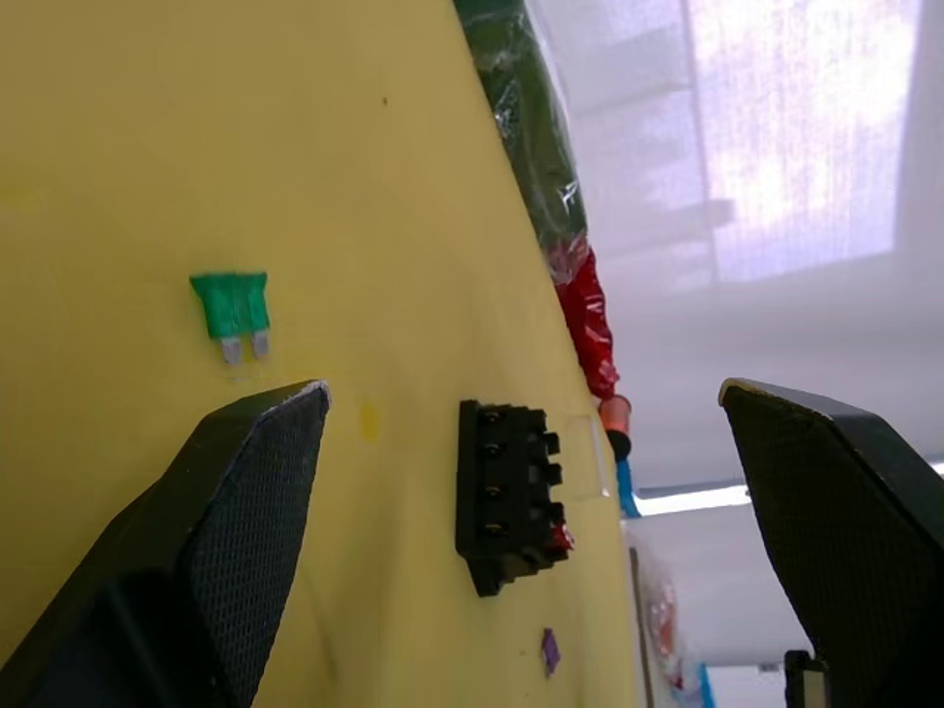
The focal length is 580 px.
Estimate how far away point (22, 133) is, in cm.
8.7
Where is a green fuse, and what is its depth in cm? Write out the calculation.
Pixel: (233, 309)
Endpoints: (228, 273), (234, 363)
Apparent span = √((234 - 228)² + (363 - 273)²) = 90 px
True span ≈ 1.9 cm
Distance = focal length × true span / apparent span = 580 × 1.9 / 90 = 12.2 cm
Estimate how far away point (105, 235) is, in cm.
9.6
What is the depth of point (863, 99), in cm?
81.7
